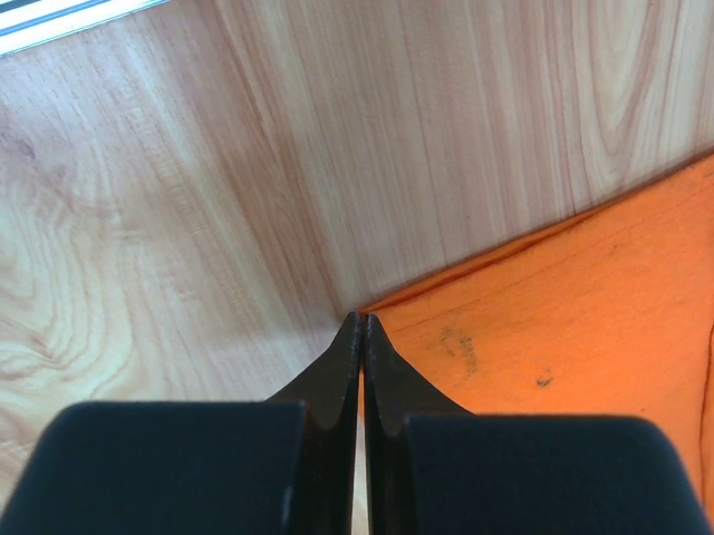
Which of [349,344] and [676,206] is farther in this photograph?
[676,206]

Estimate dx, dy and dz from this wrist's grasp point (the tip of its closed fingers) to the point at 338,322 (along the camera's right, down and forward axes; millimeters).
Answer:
(-8, -3, 1)

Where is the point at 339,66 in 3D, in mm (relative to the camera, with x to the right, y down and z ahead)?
(-6, -53, 113)

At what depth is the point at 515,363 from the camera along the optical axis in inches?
7.26

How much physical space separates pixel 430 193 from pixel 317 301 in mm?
50

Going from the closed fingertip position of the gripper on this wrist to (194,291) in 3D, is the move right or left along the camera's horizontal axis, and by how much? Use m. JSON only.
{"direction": "left", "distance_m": 0.050}

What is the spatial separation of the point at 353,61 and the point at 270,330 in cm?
8.5

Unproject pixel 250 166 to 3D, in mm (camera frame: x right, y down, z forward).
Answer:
(-31, -28, 118)

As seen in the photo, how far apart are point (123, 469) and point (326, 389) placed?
57 mm

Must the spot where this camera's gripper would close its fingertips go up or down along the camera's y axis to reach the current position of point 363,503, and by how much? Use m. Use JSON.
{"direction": "down", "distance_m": 0.023}

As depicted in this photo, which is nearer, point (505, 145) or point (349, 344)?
point (349, 344)

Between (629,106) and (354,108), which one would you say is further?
(629,106)

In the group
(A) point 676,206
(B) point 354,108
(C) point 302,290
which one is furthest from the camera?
(A) point 676,206

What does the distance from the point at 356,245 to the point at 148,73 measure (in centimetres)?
7.2

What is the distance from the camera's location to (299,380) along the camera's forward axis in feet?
0.299

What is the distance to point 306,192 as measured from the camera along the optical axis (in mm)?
126

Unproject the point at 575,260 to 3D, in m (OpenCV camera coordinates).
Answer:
(0.080, -0.004, 0.166)

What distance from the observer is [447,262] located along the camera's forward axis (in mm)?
151

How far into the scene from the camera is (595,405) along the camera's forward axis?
0.214 metres

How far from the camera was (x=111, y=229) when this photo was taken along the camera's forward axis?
0.115 meters

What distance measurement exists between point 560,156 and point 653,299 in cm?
9.0

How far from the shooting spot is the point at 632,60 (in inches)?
5.31

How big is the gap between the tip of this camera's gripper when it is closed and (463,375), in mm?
56

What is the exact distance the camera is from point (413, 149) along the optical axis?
0.129m

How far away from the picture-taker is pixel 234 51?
105 millimetres

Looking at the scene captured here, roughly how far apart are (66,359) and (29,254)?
3.5 cm

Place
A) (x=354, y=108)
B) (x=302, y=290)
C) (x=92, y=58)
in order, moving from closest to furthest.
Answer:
1. (x=92, y=58)
2. (x=354, y=108)
3. (x=302, y=290)
